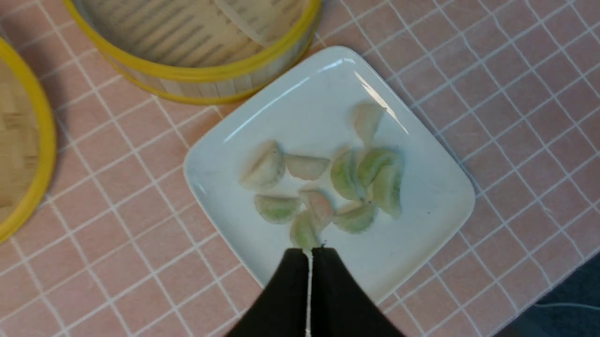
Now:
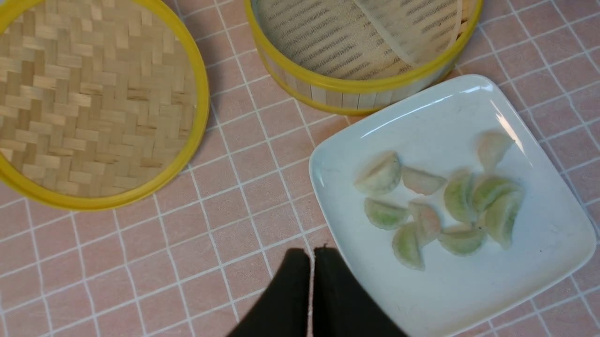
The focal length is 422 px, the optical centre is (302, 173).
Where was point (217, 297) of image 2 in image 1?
[113, 336]
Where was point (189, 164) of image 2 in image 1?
[47, 195]
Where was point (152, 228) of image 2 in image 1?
[18, 277]
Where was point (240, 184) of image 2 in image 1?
[112, 206]
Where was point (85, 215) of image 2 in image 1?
out of view
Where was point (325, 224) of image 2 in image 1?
[217, 232]
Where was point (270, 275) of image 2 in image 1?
[169, 299]
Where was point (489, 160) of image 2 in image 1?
[366, 132]
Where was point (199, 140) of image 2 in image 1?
[52, 166]
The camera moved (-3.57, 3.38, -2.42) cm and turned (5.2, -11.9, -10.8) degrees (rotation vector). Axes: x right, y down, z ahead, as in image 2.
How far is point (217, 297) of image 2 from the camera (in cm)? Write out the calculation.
Match in image 1: (113, 336)
Lens distortion: small
Corrected for the turn = (113, 336) rotated by (-5.2, 11.9, 10.8) degrees = (177, 338)
Shift in y = 338 - 297 = 41 px
Pixels from centre = 338 - 173 = 165 px
Depth = (focal length * move down - pixels from centre * move ahead) / shift = (422 * 3.38 - 165 * (-2.42)) / 41 = (1426.36 - (-399.3)) / 41 = 1825.66 / 41 = 44.5 cm
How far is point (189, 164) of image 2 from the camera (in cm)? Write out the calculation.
Match in image 1: (47, 195)
Lens distortion: small
Corrected for the turn = (47, 195) rotated by (-5.2, 11.9, 10.8) degrees = (151, 193)
Shift in x = 151 - 189 = -38 px
Pixels from centre = 151 - 302 = -151 px
Depth = (focal length * move right - pixels from centre * move ahead) / shift = (422 * (-3.57) - (-151) * (-2.42)) / (-38) = (-1506.54 - 365.42) / (-38) = -1871.96 / (-38) = 49.3 cm
